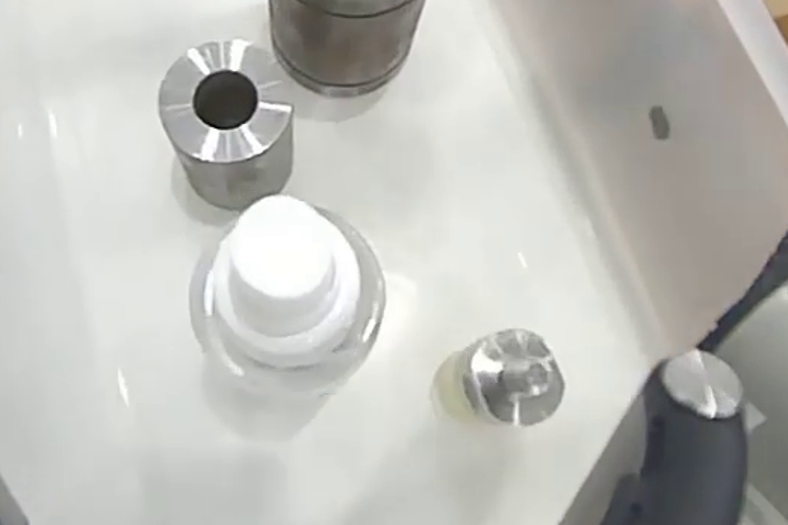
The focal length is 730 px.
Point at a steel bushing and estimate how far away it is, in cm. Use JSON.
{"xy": [229, 139], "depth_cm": 20.2}
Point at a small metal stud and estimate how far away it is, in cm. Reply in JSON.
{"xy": [504, 377], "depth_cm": 18.3}
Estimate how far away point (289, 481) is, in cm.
22.0
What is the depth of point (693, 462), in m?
0.08
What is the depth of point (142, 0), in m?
0.27
